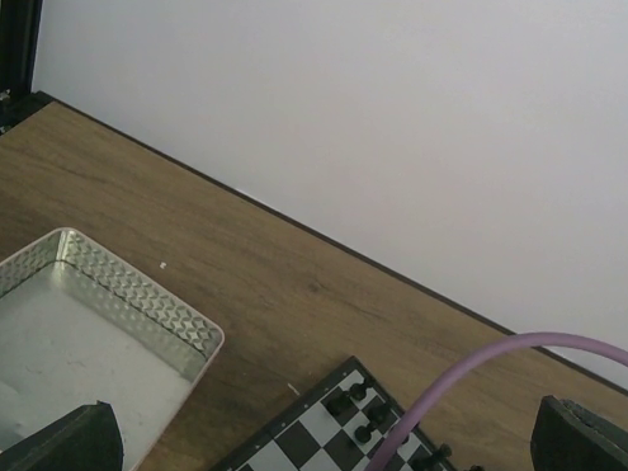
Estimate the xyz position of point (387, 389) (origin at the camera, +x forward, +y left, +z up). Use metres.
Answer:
(0.534, -0.080, -0.167)

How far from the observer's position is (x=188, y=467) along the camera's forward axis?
383 mm

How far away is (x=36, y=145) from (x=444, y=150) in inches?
18.21

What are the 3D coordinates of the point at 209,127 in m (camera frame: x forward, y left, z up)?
(0.629, 0.130, 0.135)

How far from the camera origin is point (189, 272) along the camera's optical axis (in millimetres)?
523

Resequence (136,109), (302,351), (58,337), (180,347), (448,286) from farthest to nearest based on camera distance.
(448,286) → (136,109) → (302,351) → (180,347) → (58,337)

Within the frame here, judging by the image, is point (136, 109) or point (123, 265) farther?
point (136, 109)

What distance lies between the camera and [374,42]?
53.7 centimetres

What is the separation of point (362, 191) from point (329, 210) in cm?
5.4

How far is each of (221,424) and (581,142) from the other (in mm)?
493

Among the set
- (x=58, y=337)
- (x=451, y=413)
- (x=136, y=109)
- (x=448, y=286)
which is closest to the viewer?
(x=58, y=337)

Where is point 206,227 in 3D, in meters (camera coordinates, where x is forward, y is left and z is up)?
(0.581, 0.125, 0.008)

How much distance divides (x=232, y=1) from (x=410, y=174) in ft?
0.930

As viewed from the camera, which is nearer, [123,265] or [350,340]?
[123,265]

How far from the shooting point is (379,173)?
0.631m

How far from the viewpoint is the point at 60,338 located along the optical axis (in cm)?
40.7

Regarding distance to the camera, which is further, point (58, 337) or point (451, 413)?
point (451, 413)

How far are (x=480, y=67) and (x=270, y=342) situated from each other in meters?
0.367

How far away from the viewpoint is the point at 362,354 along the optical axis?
55.3 centimetres

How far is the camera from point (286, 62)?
22.26 inches

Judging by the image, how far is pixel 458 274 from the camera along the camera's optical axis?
708 mm

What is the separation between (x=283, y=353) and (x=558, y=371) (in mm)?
448

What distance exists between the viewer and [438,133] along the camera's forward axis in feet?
1.926
